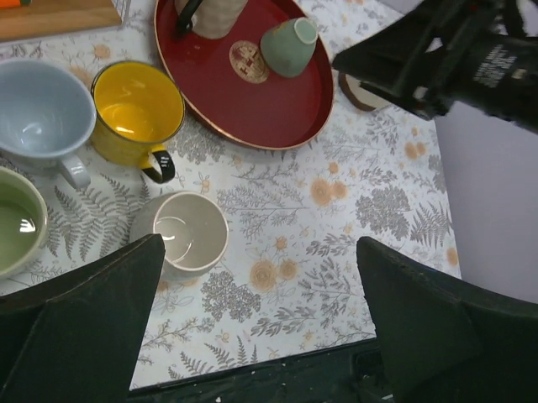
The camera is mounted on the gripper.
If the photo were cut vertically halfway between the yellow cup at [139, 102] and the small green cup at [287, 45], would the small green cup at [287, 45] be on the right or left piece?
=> right
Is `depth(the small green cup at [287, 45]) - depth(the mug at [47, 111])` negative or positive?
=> positive
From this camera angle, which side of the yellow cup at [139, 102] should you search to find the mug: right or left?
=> left
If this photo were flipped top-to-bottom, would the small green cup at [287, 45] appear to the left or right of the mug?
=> right
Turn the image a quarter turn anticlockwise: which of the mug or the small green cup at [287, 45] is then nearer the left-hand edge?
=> the small green cup
